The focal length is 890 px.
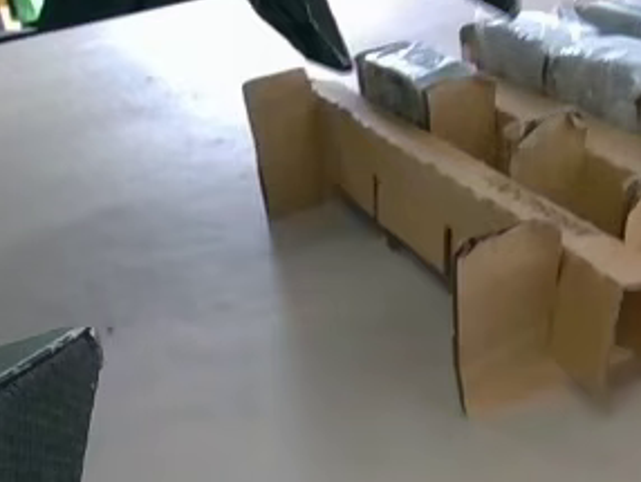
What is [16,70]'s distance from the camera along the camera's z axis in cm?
55.9

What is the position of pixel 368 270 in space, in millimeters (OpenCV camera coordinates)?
(15, 9, 280)

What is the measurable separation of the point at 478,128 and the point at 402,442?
0.408ft

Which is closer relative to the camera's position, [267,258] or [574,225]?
[574,225]

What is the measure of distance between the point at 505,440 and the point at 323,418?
0.044m

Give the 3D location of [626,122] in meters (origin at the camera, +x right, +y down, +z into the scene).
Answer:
(0.091, -0.035, 0.263)

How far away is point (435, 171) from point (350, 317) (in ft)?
0.157

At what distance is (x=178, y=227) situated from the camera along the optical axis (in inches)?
12.78

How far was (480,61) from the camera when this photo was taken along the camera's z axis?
32.2 cm

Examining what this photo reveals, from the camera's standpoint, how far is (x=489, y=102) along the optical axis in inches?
11.38

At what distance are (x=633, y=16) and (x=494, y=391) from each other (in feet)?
0.578

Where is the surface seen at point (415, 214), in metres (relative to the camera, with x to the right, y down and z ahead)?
(0.028, -0.008, 0.265)

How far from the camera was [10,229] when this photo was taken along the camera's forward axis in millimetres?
342

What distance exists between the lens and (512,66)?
0.307m

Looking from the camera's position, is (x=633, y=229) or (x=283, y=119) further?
(x=283, y=119)

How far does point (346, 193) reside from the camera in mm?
325

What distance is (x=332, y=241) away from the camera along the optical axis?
0.301 m

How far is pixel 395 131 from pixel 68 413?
0.202 meters

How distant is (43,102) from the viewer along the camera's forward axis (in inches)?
19.29

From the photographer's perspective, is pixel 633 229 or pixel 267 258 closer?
pixel 633 229

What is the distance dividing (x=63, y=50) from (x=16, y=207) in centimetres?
25.5
